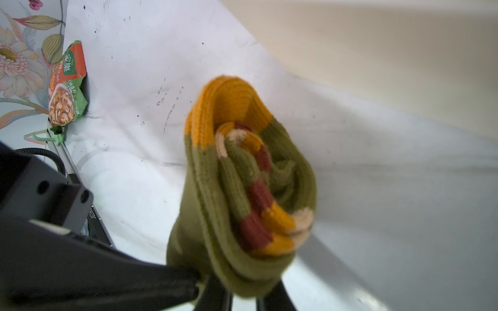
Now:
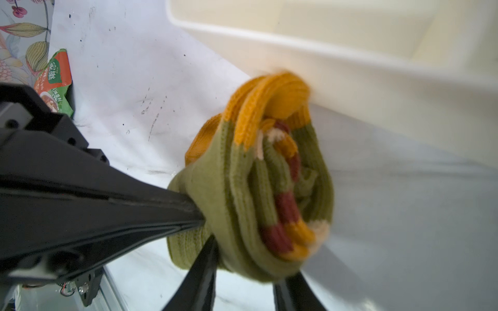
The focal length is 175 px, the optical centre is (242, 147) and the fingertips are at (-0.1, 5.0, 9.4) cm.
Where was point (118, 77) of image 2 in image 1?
[133, 67]
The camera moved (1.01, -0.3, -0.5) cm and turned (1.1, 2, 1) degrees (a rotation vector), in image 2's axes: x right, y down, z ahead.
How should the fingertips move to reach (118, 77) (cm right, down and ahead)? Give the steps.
In image 1: (133, 67)
Lens distortion: small
Corrected for the turn = (133, 67) rotated by (-1.1, -2, -1) degrees = (124, 71)
Shift in x = 124 - 118 = 6 px, too small to triangulate
Estimated depth: about 20.6 cm
Right of the camera: about -14.6 cm
Down from the camera: about -7.8 cm
Offset = (right, down, depth) - fingertips = (-14.6, -7.8, 20.6) - (-0.1, 5.0, 9.4) = (-14.5, -12.8, 11.2) cm
Would the fingertips close on that exact spot? no
